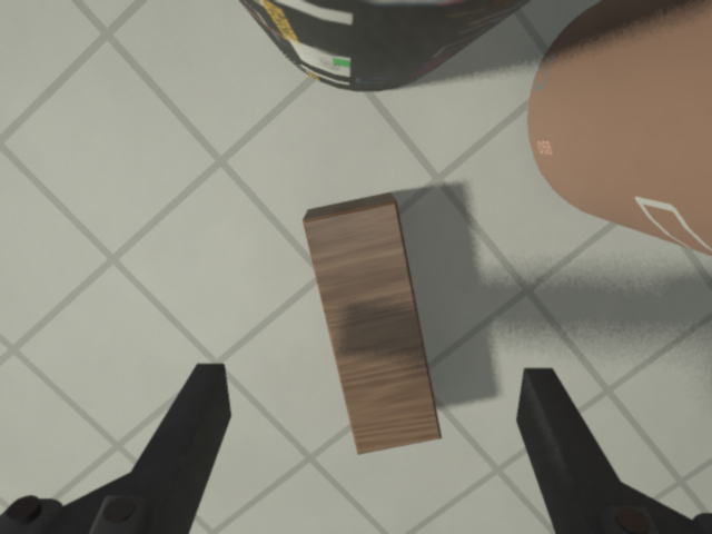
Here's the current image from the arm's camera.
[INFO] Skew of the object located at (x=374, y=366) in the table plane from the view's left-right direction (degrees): 78
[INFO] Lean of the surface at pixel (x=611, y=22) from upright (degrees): 0
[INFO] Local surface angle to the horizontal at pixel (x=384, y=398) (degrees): 0
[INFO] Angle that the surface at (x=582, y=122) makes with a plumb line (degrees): 0
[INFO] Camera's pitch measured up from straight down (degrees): 14
